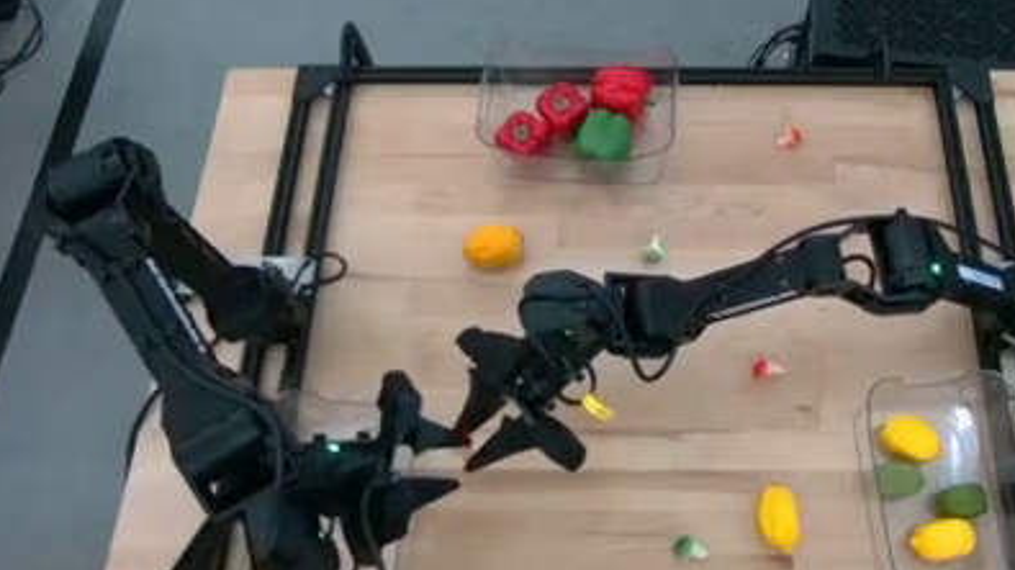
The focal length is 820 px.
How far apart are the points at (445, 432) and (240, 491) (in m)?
0.194
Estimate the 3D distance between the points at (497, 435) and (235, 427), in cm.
24.8
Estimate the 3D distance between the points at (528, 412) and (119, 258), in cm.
37.5
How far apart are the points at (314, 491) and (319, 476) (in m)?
0.013
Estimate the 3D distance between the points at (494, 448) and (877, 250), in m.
0.412
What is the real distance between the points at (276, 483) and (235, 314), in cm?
29.2
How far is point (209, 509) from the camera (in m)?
0.636
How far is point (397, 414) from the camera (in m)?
0.717
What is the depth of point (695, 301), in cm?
78.9
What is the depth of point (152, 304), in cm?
63.7
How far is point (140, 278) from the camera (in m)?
0.637
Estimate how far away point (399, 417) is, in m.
0.717
